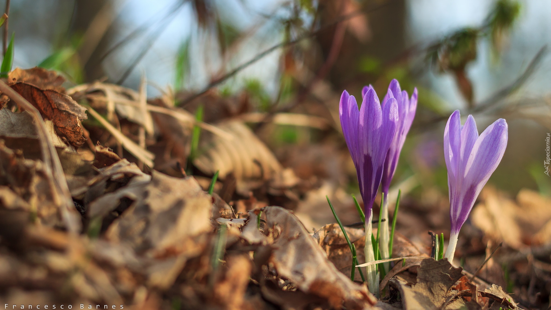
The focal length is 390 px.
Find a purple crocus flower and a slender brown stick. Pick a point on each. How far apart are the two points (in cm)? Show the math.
Purple crocus flower: at (368, 154), depth ≈ 19.0 cm
Slender brown stick: at (485, 262), depth ≈ 20.2 cm
Difference in the image plane ≈ 8.3 cm
Depth difference = 20.2 − 19.0 = 1.2 cm
Distance = √(difference in the image plane² + depth difference²) = √(8.3² + 1.2²) = 8.4 cm
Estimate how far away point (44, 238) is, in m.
0.119
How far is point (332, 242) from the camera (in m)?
0.217
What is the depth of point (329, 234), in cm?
21.6
